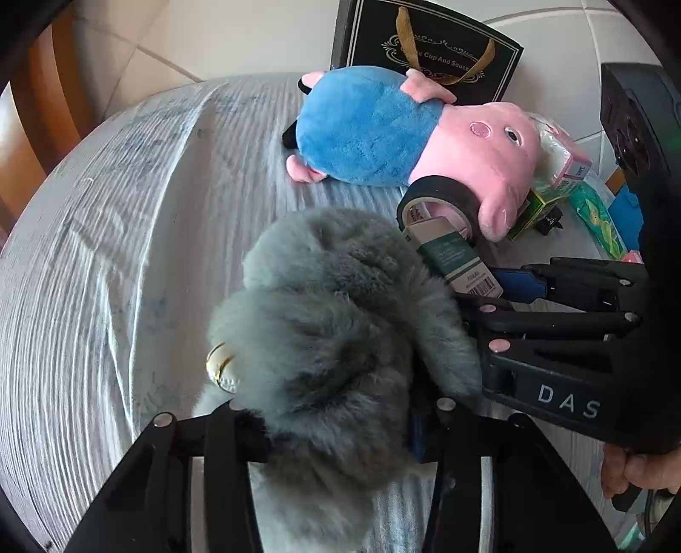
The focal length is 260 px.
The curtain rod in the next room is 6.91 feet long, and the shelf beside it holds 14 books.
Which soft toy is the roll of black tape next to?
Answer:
The pink and blue pig.
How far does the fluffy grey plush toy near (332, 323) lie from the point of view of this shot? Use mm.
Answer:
~78 mm
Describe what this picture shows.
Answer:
A black gripper is at a fluffy grey object on a cloth-covered round surface, with a pig plush toy, a roll of tape, small packages and a black gift bag beyond it, and another gripper marked DAS at the right.
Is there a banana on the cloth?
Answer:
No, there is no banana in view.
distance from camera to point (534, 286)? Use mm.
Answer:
~122 mm
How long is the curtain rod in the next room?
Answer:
The curtain rod is 6.91 feet long.
